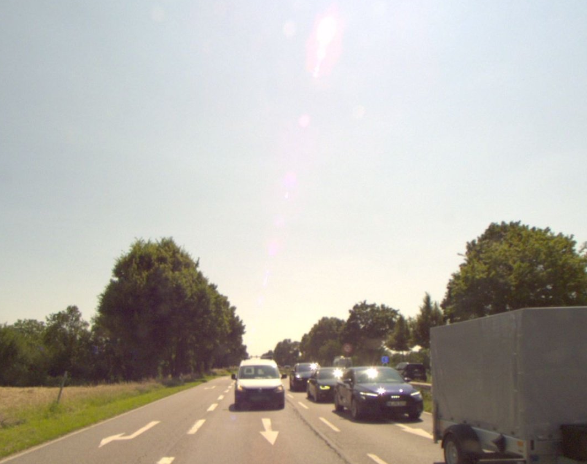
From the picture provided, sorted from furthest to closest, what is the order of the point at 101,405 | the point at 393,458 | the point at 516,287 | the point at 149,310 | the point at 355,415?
the point at 149,310
the point at 516,287
the point at 101,405
the point at 355,415
the point at 393,458

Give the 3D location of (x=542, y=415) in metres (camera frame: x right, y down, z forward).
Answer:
(2.56, 1.88, 5.12)

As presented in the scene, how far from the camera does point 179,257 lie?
147ft

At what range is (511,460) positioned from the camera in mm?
5240

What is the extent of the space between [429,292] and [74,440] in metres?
56.2

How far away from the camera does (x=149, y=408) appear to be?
60.2 ft

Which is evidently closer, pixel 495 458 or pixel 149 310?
pixel 495 458

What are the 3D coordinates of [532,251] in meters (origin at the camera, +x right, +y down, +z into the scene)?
(15.60, 1.56, 35.68)

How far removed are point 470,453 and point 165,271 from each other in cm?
3936

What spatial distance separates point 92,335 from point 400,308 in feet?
153

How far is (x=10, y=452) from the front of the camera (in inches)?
337

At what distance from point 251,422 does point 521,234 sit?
32027 millimetres

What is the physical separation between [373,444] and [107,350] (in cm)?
5981

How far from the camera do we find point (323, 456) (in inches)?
334

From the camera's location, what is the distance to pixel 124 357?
6179 cm

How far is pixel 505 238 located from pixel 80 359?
2041 inches

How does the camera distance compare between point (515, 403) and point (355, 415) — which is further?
point (355, 415)

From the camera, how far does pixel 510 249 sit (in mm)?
36729

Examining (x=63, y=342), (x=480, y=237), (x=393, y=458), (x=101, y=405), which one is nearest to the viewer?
(x=393, y=458)

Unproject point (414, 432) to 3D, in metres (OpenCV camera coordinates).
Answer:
(2.85, 4.63, 11.28)

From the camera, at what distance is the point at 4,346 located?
59.1 m

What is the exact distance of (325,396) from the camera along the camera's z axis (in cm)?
1880

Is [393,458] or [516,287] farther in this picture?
[516,287]
